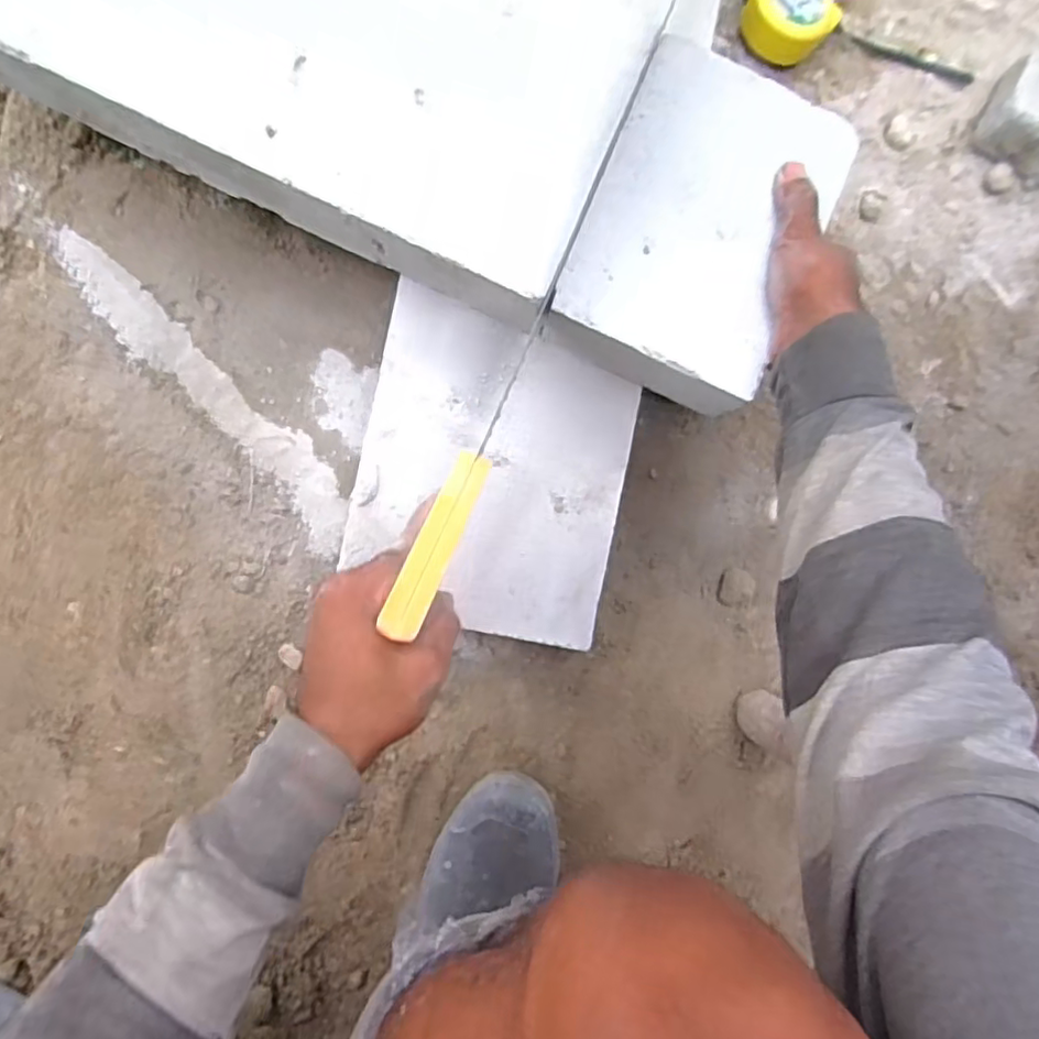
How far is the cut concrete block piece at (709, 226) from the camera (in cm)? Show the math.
Edges: (767, 78), (635, 383)
Actual span: about 23.7 cm
Apparent span = sqrt((767 - 635)^2 + (383 - 78)^2) = 332 px
Focal length: about 650 px
Distance from the camera = focal length * actual span / apparent span = 650 * 23.7 / 332 = 46.4 cm
